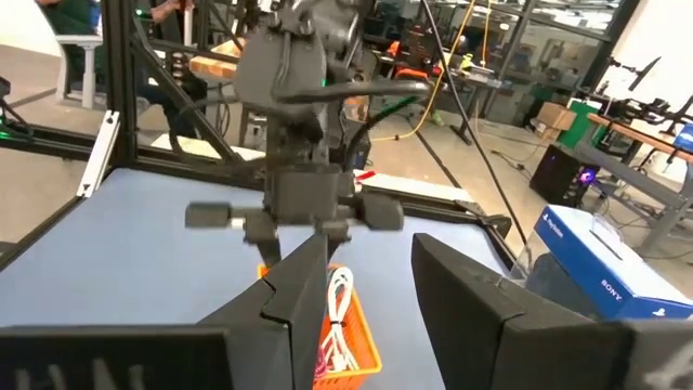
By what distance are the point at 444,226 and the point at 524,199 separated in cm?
263.4

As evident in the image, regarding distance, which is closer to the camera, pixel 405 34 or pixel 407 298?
pixel 407 298

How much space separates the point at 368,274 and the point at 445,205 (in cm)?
31.7

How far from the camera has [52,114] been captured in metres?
2.370

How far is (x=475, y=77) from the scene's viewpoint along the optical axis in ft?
12.597

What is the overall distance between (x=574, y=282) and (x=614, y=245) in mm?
62

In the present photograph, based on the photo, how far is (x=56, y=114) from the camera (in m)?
2.391

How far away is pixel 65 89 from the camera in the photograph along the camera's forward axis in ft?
5.929

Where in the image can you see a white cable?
(341, 315)

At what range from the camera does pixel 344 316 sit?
396 mm

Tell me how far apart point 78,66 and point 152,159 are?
65.07 inches

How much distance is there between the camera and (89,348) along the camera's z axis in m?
0.033

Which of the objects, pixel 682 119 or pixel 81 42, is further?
pixel 682 119

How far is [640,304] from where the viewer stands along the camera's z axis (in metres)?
0.314

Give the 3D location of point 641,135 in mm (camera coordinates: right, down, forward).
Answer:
(2298, -440, 2693)

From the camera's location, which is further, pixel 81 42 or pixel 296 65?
pixel 81 42

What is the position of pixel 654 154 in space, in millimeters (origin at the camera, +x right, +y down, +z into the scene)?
(2766, -343, 3105)

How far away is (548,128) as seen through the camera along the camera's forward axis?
4.696 meters
